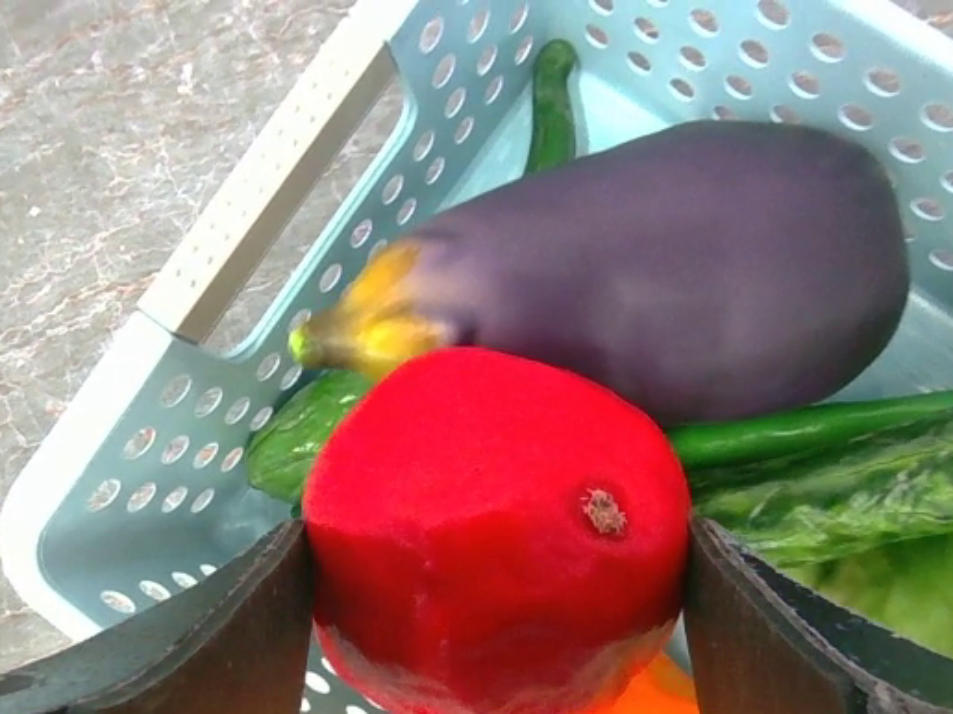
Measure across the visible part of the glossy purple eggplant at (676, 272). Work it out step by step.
True size ~ 13.5 cm
Edge pixels: (333, 307), (904, 250)
Apparent size = sqrt((904 - 333)**2 + (307 - 250)**2) = 574 px
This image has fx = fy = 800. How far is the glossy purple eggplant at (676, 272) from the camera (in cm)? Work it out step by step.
Depth = focal length * true size / apparent size = 800 * 13.5 / 574 = 18.8 cm
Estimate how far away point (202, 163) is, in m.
0.264
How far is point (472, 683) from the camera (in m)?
0.124
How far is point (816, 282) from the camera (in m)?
0.181
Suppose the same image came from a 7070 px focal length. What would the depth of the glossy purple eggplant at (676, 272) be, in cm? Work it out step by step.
Depth = focal length * true size / apparent size = 7070 * 13.5 / 574 = 166.3 cm
